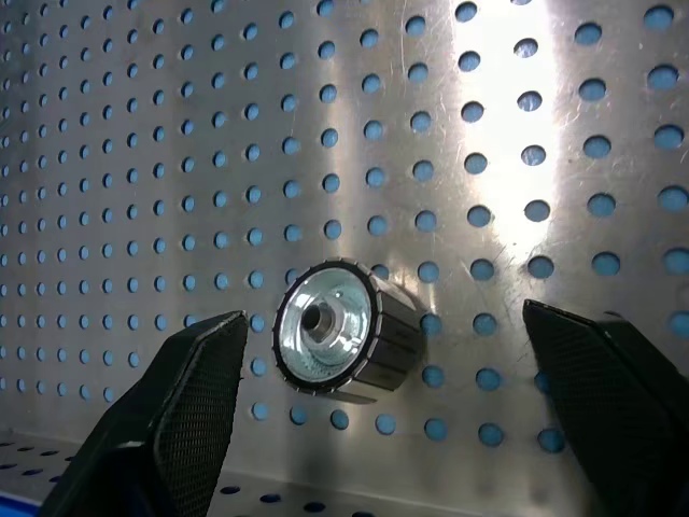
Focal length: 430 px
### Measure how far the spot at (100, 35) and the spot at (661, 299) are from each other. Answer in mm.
265 mm

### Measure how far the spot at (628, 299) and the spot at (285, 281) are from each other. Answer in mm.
110 mm

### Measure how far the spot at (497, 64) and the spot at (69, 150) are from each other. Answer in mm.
211 mm

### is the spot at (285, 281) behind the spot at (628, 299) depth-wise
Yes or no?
yes

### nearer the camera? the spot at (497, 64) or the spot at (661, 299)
the spot at (661, 299)

